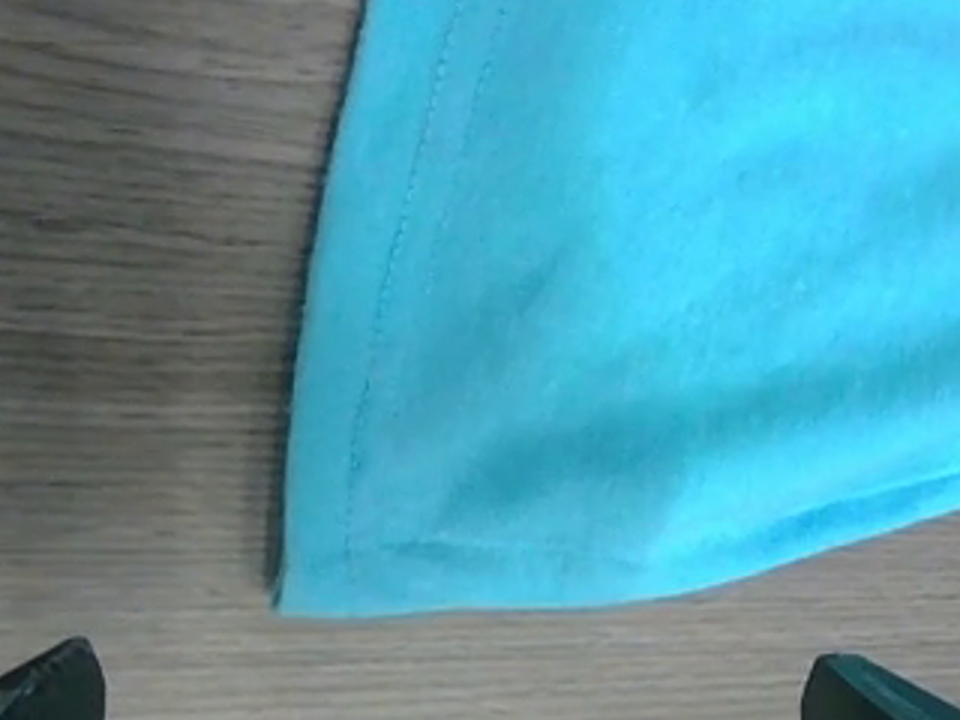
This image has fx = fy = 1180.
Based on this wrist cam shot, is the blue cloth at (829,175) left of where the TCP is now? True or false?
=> False.
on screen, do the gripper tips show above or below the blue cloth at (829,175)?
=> Below.
